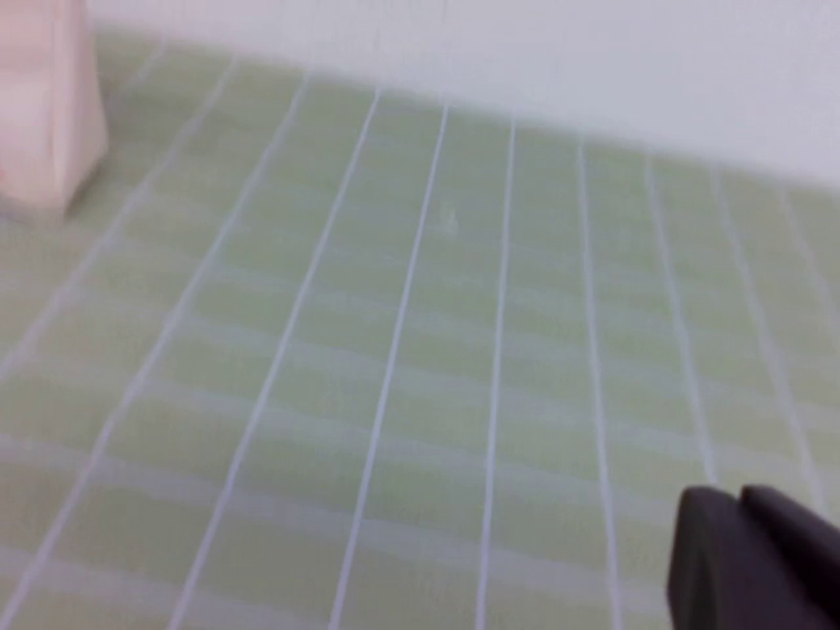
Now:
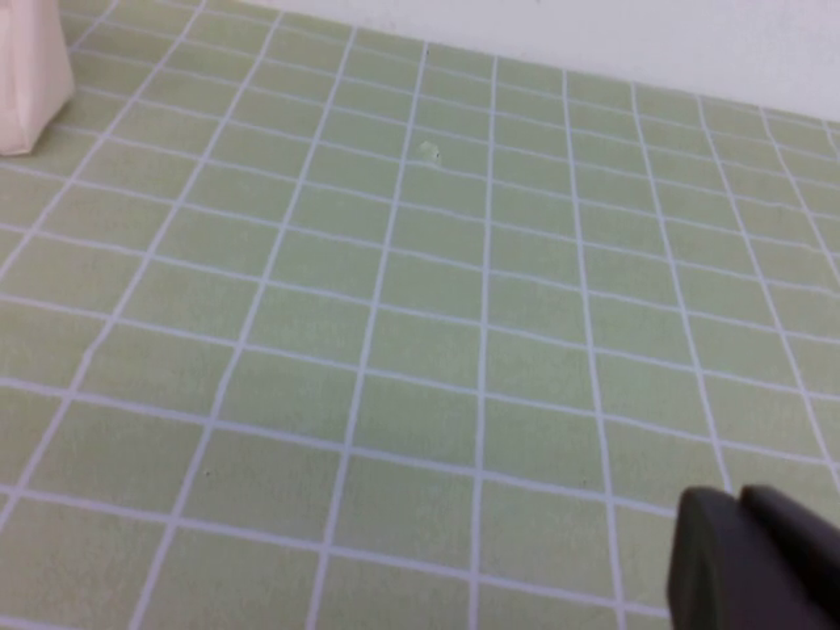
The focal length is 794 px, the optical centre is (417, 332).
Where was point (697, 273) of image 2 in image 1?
[706, 346]
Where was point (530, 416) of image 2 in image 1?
[538, 491]
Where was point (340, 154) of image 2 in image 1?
[360, 217]
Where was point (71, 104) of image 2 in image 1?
[105, 162]
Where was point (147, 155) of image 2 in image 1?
[175, 216]
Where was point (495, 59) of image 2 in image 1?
[513, 123]
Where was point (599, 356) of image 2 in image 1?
[607, 428]
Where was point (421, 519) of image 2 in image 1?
[427, 596]
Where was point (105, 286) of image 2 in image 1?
[130, 350]
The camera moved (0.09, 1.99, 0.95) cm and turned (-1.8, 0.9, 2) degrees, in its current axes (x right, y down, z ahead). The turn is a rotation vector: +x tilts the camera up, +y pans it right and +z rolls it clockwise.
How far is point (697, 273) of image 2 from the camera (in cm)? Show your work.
Match in image 1: (706, 346)
Lens distortion: small
Corrected for the turn = (706, 346) rotated by (1.8, -0.9, -2) degrees = (692, 311)
Disparity in y = 311 - 273 = 38 px
Pixels from centre = 311 - 332 = -21 px
Depth = (focal length · move down - pixels from centre · move ahead) / disparity = (794 · 1.99 - (-21) · 0.95) / 38 = (1580.06 - (-19.95)) / 38 = 1600.01 / 38 = 42.1 cm
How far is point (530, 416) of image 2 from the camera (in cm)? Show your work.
Match in image 1: (538, 491)
Lens distortion: small
Corrected for the turn = (538, 491) rotated by (1.8, -0.9, -2) degrees = (530, 461)
Disparity in y = 461 - 416 = 45 px
Pixels from centre = 461 - 332 = 129 px
Depth = (focal length · move down - pixels from centre · move ahead) / disparity = (794 · 1.99 - 129 · 0.95) / 45 = (1580.06 - 122.55) / 45 = 1457.51 / 45 = 32.4 cm
